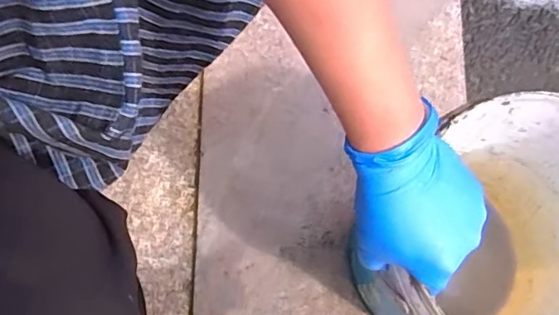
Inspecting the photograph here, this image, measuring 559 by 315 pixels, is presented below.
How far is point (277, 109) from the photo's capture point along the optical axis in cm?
61.8

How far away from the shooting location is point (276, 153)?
0.60 m

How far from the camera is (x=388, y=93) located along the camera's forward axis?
29.5 cm

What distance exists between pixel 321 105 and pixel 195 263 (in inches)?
9.11

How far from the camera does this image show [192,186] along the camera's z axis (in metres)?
0.58

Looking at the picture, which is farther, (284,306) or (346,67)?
(284,306)

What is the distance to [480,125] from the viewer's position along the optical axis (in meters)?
0.44

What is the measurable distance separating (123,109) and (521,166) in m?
0.37

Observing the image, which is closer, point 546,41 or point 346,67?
point 346,67

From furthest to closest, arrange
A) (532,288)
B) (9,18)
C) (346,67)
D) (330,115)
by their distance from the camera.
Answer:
(330,115)
(532,288)
(9,18)
(346,67)

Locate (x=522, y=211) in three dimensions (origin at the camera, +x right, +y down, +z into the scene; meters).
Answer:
(0.247, 0.055, 0.543)

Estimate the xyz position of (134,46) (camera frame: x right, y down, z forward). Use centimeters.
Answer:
(-8.7, -6.6, 32.1)

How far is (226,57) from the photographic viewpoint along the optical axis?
62.8cm

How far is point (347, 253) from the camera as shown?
1.886 feet

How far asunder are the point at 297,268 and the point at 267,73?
0.23 meters

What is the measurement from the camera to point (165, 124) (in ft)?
1.96

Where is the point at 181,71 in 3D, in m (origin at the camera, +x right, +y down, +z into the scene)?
(-0.093, -0.081, 0.502)

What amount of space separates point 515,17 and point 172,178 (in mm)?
525

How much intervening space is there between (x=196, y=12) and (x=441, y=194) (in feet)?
0.76

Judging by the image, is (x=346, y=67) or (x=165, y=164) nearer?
(x=346, y=67)

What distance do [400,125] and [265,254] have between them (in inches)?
11.89

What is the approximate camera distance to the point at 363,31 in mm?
270

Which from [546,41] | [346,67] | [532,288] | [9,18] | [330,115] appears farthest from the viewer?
[546,41]
